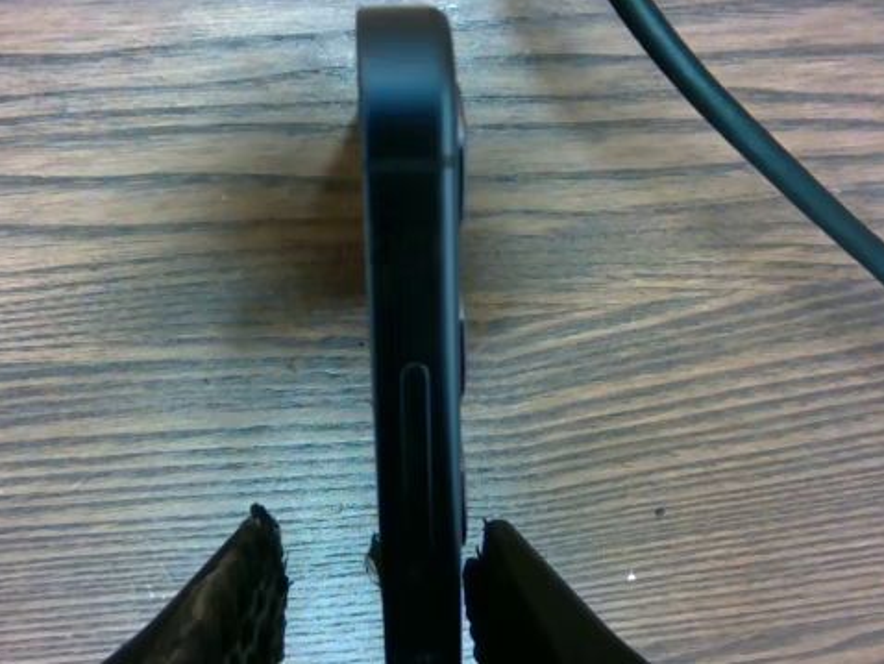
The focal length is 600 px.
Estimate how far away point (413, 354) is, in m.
0.07
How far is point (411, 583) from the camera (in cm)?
7.4
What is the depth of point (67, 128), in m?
0.12
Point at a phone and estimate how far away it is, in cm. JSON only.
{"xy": [409, 97], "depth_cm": 6.4}
